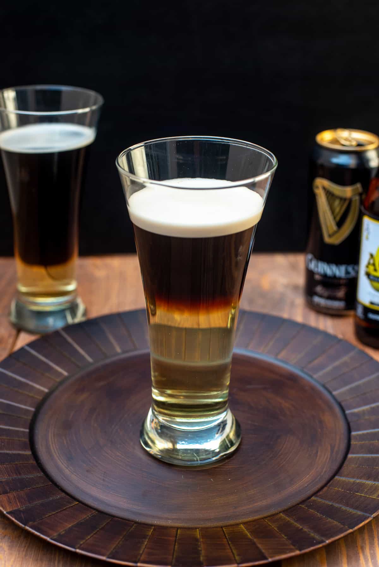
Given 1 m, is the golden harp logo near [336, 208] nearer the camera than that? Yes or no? yes
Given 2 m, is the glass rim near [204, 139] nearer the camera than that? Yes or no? yes
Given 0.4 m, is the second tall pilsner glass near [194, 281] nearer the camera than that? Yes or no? no
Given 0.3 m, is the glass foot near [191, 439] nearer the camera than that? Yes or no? no
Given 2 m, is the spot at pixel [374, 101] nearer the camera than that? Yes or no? yes
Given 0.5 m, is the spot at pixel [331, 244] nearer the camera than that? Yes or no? no
